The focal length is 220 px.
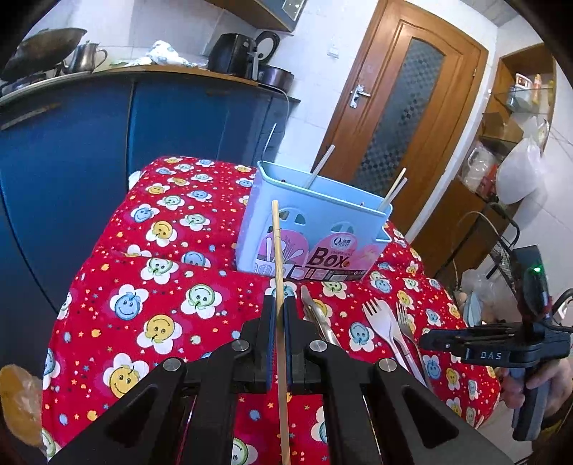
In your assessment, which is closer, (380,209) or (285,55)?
(380,209)

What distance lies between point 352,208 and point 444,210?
1355mm

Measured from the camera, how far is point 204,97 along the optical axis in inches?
23.74

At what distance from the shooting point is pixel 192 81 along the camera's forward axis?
50.8cm

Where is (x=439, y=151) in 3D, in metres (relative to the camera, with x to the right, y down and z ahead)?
(1.079, -0.637, 1.122)

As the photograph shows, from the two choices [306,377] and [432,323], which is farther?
[432,323]

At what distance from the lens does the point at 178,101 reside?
1.701 feet

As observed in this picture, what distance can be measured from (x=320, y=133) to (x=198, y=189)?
1321 mm

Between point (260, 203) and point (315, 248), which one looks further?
point (315, 248)

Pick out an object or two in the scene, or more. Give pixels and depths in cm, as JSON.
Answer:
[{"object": "light blue plastic utensil box", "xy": [315, 236], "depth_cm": 22.6}, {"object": "brown wooden door", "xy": [404, 118], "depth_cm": 111.7}]

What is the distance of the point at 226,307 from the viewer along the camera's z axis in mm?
202

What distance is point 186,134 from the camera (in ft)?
2.11

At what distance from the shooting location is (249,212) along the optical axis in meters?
0.23

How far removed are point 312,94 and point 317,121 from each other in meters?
0.20

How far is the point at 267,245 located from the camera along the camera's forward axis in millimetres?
225

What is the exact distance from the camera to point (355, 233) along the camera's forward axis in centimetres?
23.7

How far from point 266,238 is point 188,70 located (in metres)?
0.59

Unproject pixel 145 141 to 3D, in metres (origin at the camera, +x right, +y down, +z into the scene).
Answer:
(-0.392, -0.298, 0.496)
